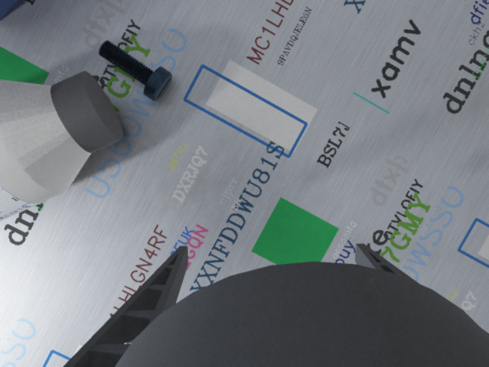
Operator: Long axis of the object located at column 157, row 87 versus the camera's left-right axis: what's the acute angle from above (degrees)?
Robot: 34
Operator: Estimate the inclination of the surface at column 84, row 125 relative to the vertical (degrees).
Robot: 63
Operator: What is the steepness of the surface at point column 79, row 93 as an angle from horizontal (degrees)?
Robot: 16
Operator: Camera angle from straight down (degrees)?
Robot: 5
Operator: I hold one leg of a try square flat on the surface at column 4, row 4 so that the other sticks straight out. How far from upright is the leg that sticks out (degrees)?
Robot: 90
